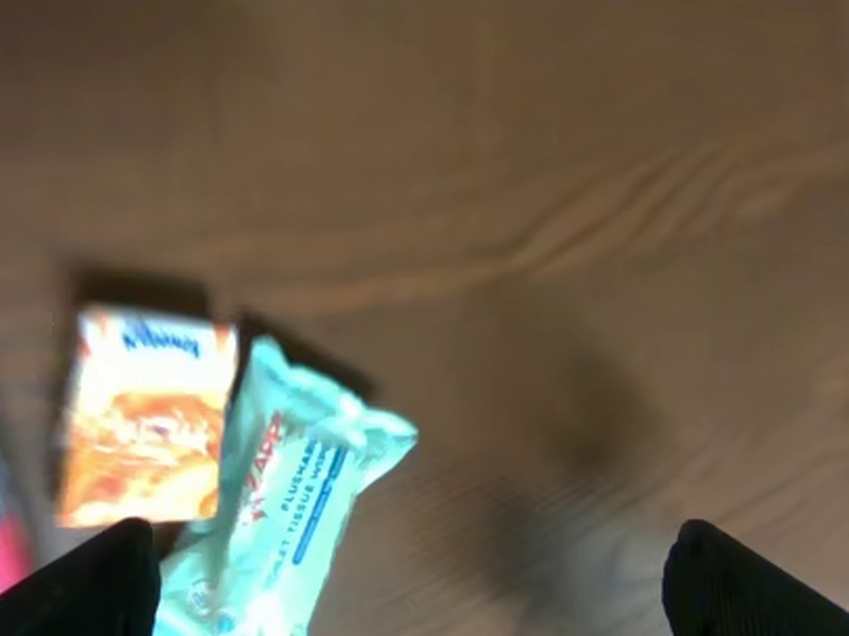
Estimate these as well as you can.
To be level with the green packet, the gripper must still advance 0.143 metres.
The arm's lateral step to align the jaws with the green packet is 0.037 metres to the left.
